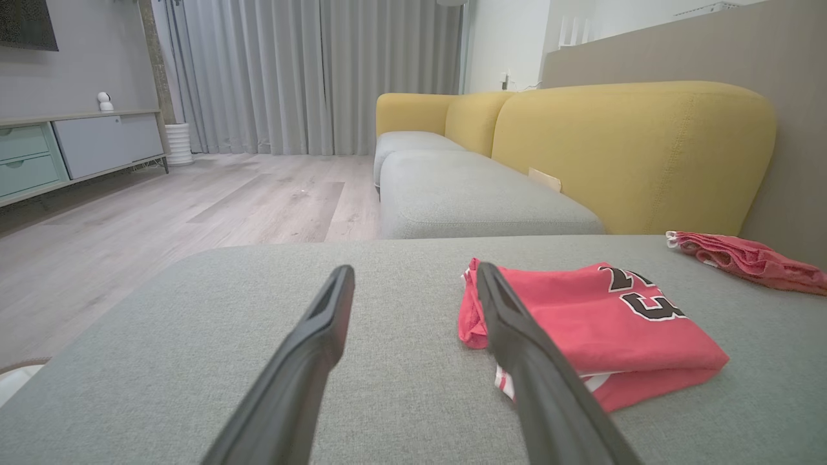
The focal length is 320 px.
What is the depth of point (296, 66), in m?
3.351
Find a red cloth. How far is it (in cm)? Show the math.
Location: (739, 256)
Edges: (742, 277), (754, 241)
Apparent span = √((754 - 742)² + (277 - 241)²) = 38 px
Real span ≈ 5.2 cm
Distance from the camera = focal length × real span / apparent span = 320 × 5.2 / 38 = 43.8 cm
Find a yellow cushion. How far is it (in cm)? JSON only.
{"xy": [653, 147], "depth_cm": 71.8}
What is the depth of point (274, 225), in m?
1.576
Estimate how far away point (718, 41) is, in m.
0.821
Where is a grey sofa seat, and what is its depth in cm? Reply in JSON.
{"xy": [455, 196], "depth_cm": 84.8}
